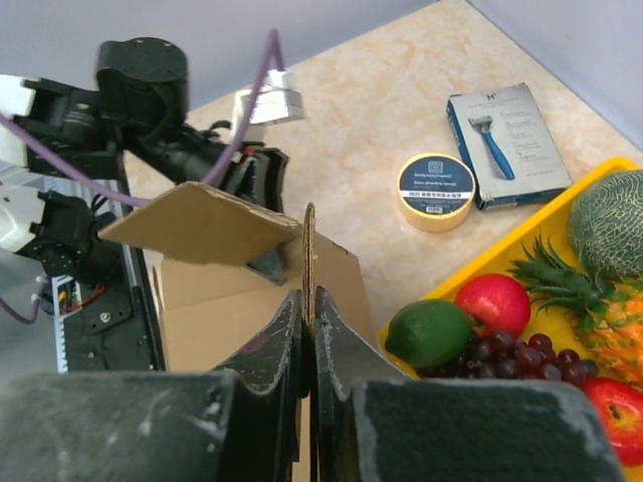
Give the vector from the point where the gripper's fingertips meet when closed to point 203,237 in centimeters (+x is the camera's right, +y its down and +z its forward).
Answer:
(-7.5, -2.5, 11.5)

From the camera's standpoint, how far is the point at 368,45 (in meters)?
0.728

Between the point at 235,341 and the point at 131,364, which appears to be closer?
the point at 235,341

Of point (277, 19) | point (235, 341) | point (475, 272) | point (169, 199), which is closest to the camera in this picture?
point (169, 199)

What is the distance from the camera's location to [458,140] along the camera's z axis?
570 millimetres

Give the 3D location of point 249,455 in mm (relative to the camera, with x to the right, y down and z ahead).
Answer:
(-7, 19, 36)

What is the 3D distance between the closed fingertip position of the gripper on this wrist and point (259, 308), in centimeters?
26.8

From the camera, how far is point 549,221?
45.6 centimetres

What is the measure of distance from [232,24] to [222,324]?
0.552 meters

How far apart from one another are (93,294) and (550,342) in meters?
0.581

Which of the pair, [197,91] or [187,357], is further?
[197,91]

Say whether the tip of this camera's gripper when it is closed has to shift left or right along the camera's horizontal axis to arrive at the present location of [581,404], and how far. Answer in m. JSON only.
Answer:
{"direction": "right", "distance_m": 0.026}

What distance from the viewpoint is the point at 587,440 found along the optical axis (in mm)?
31

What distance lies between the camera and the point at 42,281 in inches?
23.61

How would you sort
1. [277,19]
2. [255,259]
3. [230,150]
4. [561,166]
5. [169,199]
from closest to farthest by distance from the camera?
[169,199], [230,150], [255,259], [561,166], [277,19]

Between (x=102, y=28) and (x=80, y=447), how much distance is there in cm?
75.8

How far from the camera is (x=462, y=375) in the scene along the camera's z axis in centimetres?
38.9

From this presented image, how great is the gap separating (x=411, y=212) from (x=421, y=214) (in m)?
0.015

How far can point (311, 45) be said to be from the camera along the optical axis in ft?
2.566

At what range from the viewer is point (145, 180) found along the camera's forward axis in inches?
26.29

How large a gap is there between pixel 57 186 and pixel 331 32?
1.908 feet

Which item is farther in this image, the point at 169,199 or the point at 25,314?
the point at 25,314

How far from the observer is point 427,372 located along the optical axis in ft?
1.336

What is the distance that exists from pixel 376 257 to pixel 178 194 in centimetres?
36.2

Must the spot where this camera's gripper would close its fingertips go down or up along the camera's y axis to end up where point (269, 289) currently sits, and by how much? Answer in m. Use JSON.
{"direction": "down", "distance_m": 0.027}

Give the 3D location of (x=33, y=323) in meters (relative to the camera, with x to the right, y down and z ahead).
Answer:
(-0.426, 0.118, 0.576)

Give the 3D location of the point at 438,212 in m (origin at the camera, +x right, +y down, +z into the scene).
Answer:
(0.150, -0.041, 0.504)
